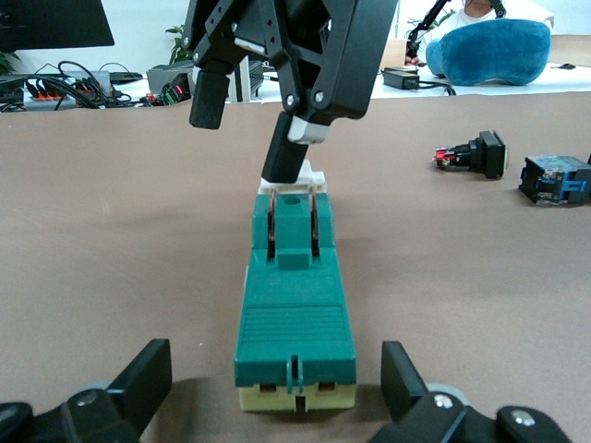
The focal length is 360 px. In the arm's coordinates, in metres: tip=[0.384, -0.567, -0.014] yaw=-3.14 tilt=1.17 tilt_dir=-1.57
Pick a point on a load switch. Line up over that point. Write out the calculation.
Load switch: at (294, 314)
Going straight down, the gripper lands at: (275, 360)
Offset right in the image ≈ 0.009 m
Offset up in the image ≈ -0.007 m (measured in the arm's xy plane; from this camera angle, the point appears above the landing spot)
Image right, in the arm's axes = (cos(yaw), sin(yaw)) = (cos(-3.14), sin(-3.14)) = (-1.000, -0.002)
Image up, in the arm's axes = (-sin(yaw), cos(yaw)) = (0.002, -1.000)
Move = offset right · image right + offset up · image up = 0.009 · (-1.000, -0.002) + (-0.007) · (0.002, -1.000) = (-0.009, 0.007) m
New position = tip + move = (0.384, -0.567) + (-0.009, 0.007) = (0.375, -0.560) m
Distance to move = √((-0.009)² + 0.007²) = 0.011 m
Lined up before moving (within 0.02 m)? 0.011 < 0.02, so yes
